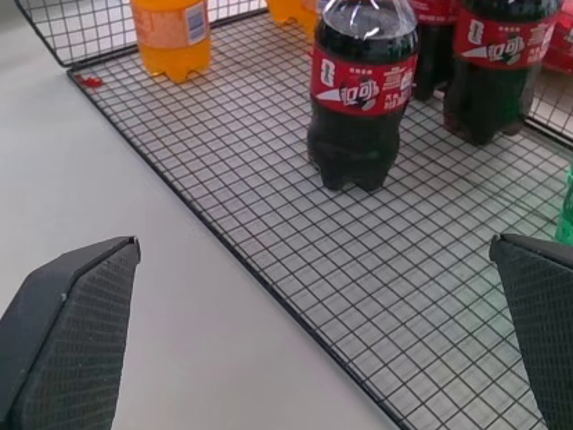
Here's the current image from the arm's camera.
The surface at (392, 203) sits 0.357m from the camera.
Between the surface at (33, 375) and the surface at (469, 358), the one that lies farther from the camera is the surface at (469, 358).
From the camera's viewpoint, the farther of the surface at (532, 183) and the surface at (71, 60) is the surface at (71, 60).
